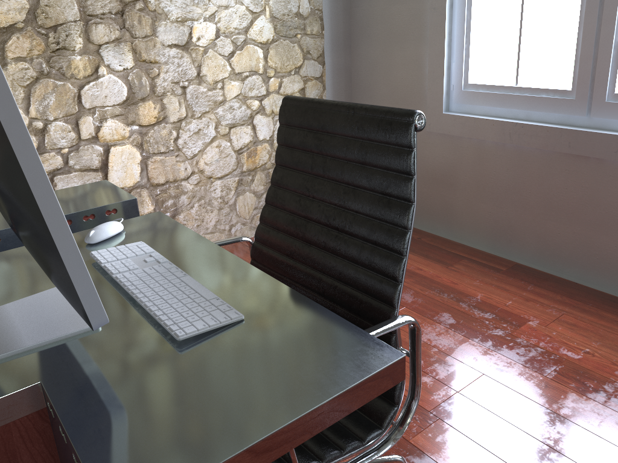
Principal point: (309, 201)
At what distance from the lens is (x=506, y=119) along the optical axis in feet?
8.72

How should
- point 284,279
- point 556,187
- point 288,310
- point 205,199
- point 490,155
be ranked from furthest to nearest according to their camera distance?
point 205,199, point 490,155, point 556,187, point 284,279, point 288,310

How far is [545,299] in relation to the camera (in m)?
2.31

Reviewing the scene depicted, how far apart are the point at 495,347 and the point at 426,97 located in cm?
148

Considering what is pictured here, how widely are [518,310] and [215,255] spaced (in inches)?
62.5

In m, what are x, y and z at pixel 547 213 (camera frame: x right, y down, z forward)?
(1.14, 0.06, 2.55)

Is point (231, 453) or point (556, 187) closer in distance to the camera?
point (231, 453)

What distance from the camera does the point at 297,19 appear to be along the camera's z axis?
9.91ft

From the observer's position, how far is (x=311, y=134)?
122 centimetres

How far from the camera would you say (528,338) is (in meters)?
2.05

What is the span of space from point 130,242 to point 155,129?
5.03 feet

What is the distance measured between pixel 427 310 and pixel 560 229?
79 cm

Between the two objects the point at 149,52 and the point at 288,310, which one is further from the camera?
the point at 149,52

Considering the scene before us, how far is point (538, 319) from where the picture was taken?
217cm

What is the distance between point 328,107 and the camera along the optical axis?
1.17 meters

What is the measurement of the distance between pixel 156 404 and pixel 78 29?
2.09 metres

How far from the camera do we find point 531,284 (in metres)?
2.45

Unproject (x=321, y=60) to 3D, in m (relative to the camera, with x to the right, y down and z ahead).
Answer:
(0.07, -0.84, 3.19)

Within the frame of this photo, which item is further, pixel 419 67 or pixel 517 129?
pixel 419 67

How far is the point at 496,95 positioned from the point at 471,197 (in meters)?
0.55

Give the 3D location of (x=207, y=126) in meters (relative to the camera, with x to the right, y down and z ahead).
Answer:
(-0.53, -0.40, 2.82)

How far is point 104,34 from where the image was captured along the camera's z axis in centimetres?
239

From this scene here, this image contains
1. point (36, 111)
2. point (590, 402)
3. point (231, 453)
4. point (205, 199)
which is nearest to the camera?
point (231, 453)
